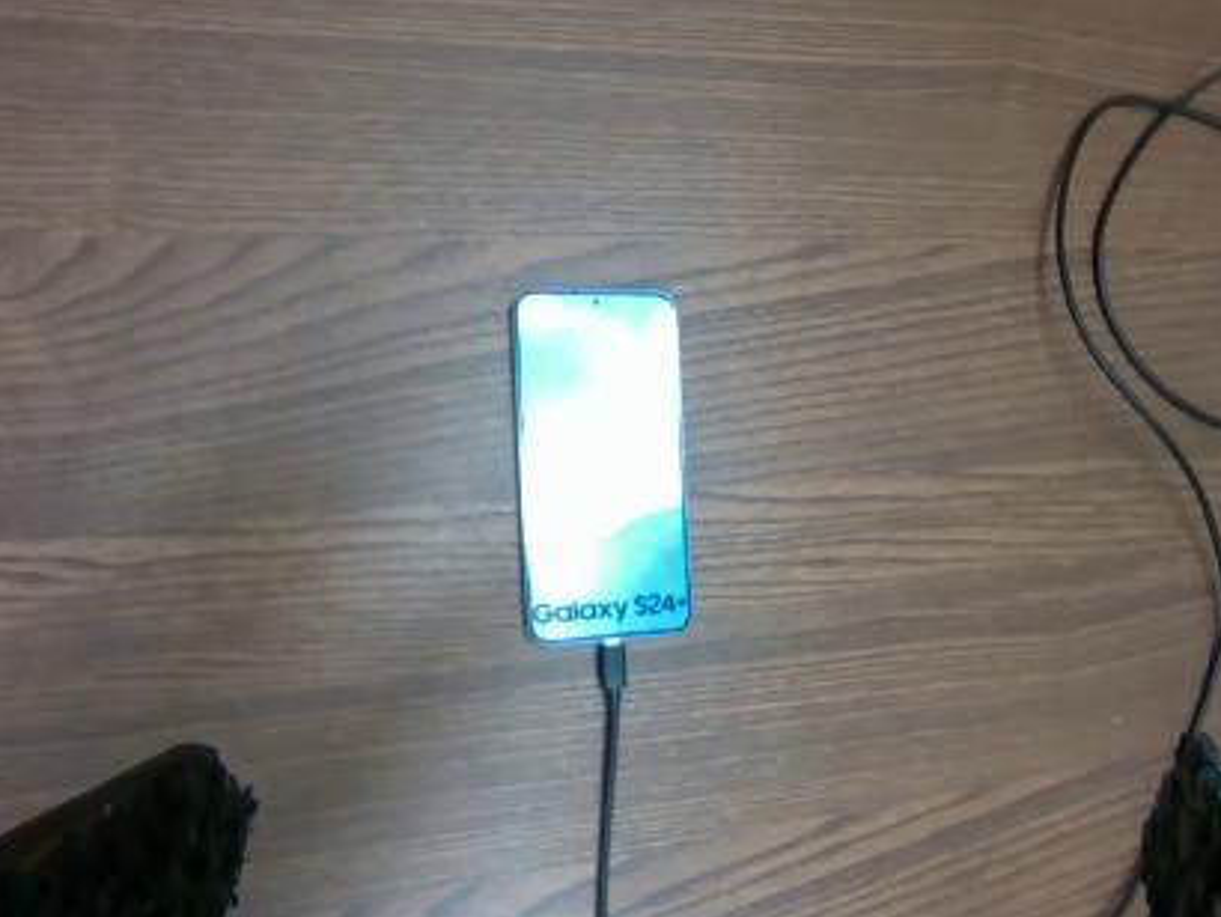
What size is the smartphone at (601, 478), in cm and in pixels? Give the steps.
Actual span ≈ 15.9 cm
Edge pixels: (592, 291), (610, 639)
Apparent span = sqrt((610 - 592)^2 + (639 - 291)^2) = 348 px
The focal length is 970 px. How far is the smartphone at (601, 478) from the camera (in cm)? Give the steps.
Depth = focal length * actual span / apparent span = 970 * 15.9 / 348 = 44.3 cm
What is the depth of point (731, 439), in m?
0.471
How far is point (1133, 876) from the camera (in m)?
0.522
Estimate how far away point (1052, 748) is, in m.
0.513
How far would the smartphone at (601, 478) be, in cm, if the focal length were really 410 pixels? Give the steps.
Depth = focal length * actual span / apparent span = 410 * 15.9 / 348 = 18.7 cm
